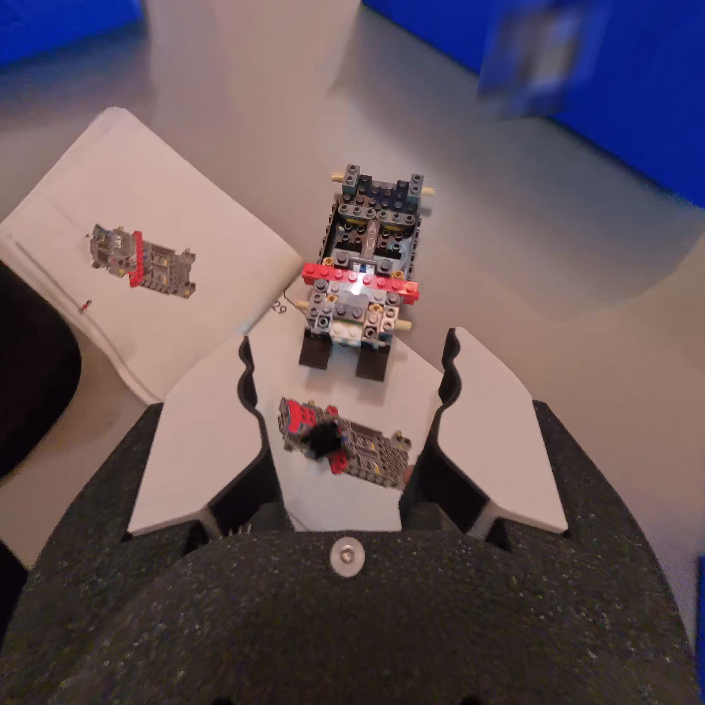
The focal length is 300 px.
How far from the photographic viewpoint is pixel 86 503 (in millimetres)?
61

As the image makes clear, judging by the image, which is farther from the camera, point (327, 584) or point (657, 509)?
point (657, 509)

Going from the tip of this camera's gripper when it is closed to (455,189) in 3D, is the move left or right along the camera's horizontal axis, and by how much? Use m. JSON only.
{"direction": "right", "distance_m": 0.067}

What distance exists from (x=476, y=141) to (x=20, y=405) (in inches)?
12.81

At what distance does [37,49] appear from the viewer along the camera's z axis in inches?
8.15

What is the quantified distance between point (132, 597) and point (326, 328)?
11.6 centimetres

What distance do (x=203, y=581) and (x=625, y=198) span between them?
27.0 cm

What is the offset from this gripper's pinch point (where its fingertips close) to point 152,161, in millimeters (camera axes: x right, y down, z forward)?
(-138, -123, 61)

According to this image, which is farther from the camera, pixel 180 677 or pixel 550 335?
pixel 550 335

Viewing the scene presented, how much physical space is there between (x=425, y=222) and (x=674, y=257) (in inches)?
5.87

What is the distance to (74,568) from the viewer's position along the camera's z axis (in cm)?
5.2

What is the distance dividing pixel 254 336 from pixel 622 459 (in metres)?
0.227

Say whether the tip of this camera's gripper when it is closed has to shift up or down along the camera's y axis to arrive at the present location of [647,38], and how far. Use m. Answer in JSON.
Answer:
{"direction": "up", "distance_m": 0.126}

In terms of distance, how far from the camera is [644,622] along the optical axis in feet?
0.149

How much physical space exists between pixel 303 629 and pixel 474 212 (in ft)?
0.697

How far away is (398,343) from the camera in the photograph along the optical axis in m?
0.180

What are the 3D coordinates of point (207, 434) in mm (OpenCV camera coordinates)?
(-37, 21, 76)

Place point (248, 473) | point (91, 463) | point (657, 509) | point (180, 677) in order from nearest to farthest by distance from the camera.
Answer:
point (180, 677)
point (248, 473)
point (657, 509)
point (91, 463)

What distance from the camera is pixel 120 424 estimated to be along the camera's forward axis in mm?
188

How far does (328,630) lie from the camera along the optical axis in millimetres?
42

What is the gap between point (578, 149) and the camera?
188mm

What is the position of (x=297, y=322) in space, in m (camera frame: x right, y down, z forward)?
(-0.034, -0.019, 0.185)

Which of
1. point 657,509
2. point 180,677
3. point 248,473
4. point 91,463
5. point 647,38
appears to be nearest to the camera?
point 180,677

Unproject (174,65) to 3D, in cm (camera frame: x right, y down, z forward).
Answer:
(-12.8, -20.6, 21.3)

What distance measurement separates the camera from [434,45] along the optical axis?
0.653ft

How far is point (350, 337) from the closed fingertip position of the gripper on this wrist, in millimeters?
5
